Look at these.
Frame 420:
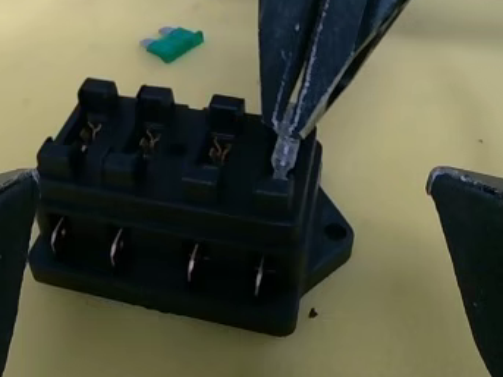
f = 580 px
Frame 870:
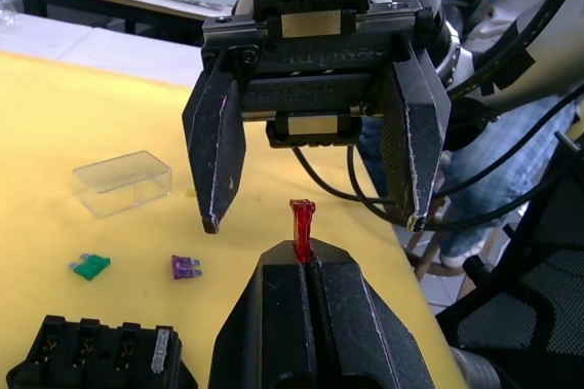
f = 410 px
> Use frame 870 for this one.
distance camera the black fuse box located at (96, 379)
~16.1 centimetres
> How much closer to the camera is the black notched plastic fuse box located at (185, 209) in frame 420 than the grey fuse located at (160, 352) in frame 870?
4.8 centimetres
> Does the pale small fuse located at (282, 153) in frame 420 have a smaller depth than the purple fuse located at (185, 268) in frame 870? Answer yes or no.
yes
